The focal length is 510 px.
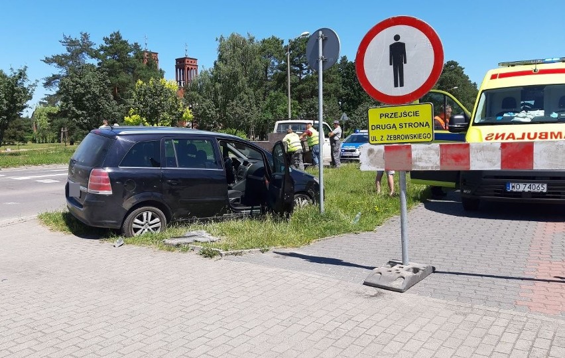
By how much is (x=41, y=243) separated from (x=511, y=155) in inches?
248

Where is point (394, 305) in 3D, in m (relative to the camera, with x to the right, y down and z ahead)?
(0.99, 1.12, 4.47)

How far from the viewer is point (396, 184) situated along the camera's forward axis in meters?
12.7

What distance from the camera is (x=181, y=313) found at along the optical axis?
14.4ft

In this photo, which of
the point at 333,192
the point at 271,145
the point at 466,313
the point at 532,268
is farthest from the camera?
the point at 271,145

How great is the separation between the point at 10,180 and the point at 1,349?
15179 mm

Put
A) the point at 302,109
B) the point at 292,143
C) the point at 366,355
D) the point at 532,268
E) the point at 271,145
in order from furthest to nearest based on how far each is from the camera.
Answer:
the point at 302,109, the point at 271,145, the point at 292,143, the point at 532,268, the point at 366,355

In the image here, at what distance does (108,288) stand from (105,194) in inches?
89.9

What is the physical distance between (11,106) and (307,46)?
75.0 ft

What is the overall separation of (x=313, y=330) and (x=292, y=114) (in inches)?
2392

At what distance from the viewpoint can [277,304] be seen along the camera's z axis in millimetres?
4574

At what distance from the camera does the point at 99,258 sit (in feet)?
20.8

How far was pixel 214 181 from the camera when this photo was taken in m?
7.94

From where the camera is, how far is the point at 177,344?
378 centimetres

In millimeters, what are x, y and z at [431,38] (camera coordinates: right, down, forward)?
(1431, -1345, 4855)

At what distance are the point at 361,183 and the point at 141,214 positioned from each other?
7.21 meters

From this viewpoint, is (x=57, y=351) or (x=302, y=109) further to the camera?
(x=302, y=109)

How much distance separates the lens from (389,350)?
11.8 ft

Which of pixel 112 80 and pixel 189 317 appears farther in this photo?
pixel 112 80

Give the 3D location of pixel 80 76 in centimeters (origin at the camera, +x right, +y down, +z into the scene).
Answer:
(-1373, -694, 3434)

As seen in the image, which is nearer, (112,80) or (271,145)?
(271,145)

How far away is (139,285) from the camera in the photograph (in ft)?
17.1

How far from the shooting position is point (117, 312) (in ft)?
14.6
